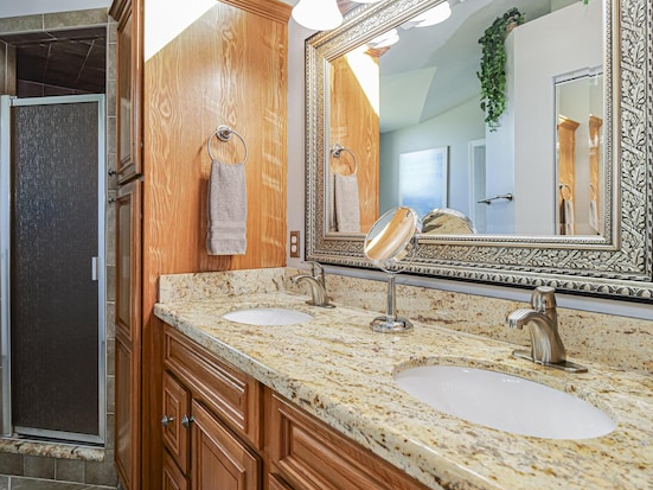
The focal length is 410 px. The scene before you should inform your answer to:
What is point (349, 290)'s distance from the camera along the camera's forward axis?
60.8 inches

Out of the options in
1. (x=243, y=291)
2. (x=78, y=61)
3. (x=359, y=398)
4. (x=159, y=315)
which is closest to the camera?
(x=359, y=398)

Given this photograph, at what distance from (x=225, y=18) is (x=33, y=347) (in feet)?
6.21

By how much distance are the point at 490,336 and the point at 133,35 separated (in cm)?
164

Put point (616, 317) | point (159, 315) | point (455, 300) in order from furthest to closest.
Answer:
point (159, 315) → point (455, 300) → point (616, 317)

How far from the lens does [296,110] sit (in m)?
1.85

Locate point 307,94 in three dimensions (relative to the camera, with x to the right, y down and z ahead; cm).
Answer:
(-8, -65, 175)

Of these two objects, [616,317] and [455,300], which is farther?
[455,300]

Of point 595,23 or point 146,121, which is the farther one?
point 146,121

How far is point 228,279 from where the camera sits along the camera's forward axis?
5.76ft

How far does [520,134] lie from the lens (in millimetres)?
1052

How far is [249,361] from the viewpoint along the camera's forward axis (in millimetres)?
910

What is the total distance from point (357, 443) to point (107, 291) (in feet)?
5.78

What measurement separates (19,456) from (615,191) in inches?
105

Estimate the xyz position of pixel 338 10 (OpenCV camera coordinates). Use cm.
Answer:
(4, -89, 153)

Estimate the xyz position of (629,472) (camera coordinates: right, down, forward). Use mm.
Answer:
(335, 251, 477)

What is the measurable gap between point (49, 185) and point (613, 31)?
2366 millimetres

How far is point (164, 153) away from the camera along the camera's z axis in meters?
1.56

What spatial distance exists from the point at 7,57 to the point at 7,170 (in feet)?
1.97

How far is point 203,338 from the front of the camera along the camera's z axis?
1137 mm

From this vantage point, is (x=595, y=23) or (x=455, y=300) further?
(x=455, y=300)

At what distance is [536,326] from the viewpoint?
33.4 inches

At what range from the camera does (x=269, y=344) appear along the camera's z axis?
101 centimetres
